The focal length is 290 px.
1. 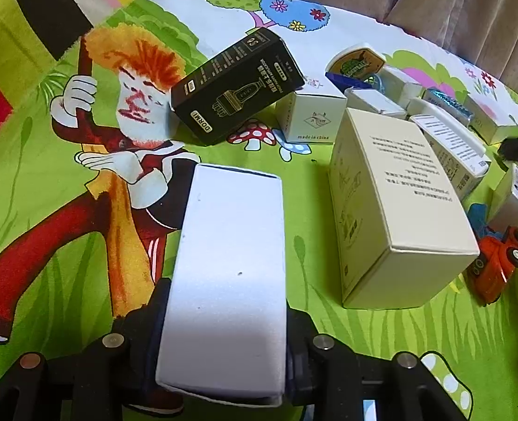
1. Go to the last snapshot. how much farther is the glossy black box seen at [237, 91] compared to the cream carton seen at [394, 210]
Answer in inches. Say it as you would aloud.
Three inches
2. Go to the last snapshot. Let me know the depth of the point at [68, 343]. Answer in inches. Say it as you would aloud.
Three inches
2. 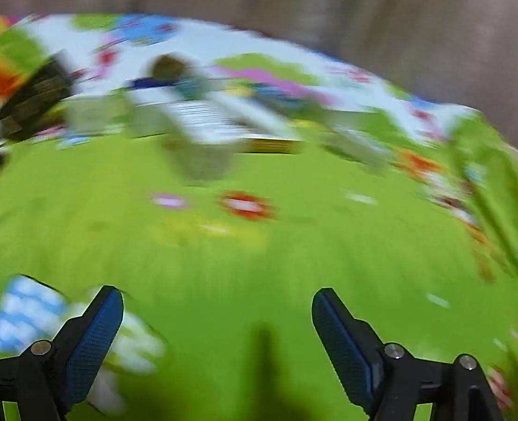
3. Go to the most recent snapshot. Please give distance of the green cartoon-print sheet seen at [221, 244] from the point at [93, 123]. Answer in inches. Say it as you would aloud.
Six inches
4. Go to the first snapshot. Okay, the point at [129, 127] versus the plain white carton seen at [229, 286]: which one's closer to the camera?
The plain white carton seen at [229, 286]
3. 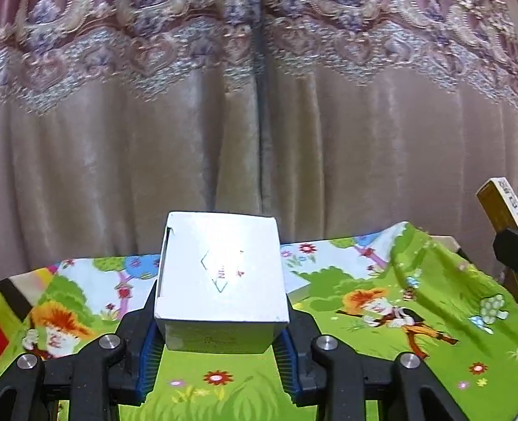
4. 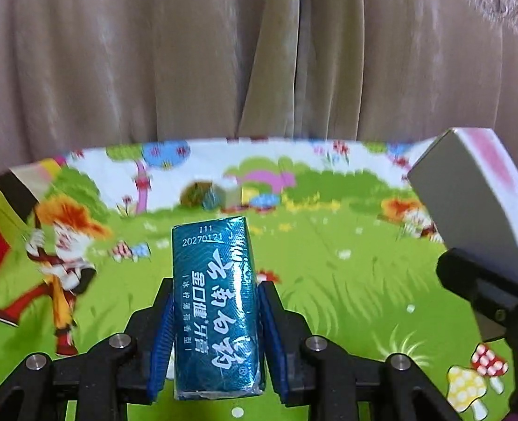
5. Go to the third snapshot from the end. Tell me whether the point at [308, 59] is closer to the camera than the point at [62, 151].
No
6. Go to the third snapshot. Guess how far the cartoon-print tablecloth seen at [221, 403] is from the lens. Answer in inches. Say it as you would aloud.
Twelve inches
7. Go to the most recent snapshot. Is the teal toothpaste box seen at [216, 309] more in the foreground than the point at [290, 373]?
No
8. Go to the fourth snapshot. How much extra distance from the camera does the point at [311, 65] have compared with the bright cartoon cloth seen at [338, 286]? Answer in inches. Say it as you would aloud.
Ten inches
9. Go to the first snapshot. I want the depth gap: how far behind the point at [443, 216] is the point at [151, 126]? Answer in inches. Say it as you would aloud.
Three inches
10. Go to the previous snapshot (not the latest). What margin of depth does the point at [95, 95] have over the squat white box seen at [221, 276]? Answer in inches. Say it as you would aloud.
Eighteen inches
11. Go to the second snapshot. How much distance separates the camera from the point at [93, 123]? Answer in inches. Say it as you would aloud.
Nine inches
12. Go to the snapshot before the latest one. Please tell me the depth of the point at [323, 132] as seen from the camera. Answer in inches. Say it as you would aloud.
Twenty-seven inches
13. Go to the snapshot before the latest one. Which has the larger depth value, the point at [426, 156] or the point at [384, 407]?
The point at [426, 156]
